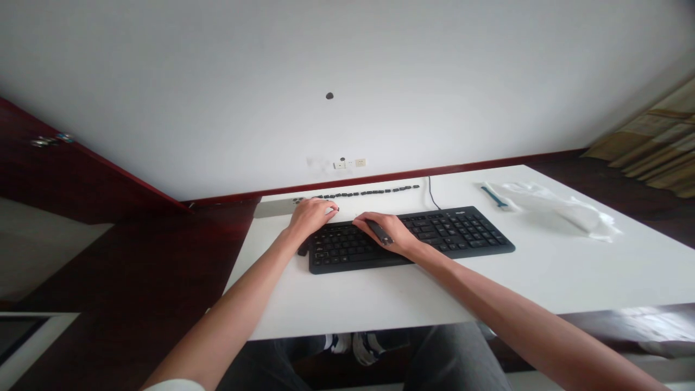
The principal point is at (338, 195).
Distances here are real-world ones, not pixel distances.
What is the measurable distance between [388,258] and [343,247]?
3.89 inches

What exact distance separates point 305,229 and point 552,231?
1.845ft

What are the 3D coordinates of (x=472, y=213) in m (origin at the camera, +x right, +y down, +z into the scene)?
(0.325, 0.059, 0.408)

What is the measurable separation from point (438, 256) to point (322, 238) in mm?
243

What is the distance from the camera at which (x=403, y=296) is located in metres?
0.301

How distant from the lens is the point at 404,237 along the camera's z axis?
322mm

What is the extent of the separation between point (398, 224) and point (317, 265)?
0.689ft

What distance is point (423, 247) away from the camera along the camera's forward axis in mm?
312

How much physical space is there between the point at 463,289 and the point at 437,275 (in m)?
0.038

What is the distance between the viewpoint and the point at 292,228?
0.364 metres

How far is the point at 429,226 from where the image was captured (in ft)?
1.291

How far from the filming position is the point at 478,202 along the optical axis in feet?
1.480

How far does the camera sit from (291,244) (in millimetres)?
345

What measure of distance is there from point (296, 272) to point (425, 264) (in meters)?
0.256

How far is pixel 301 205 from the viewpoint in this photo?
16.14 inches

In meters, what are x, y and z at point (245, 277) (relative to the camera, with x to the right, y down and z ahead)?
(-0.165, 0.193, 0.297)

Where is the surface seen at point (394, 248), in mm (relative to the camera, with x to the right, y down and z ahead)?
(105, 132, 315)

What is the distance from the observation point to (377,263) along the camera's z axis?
35.1cm
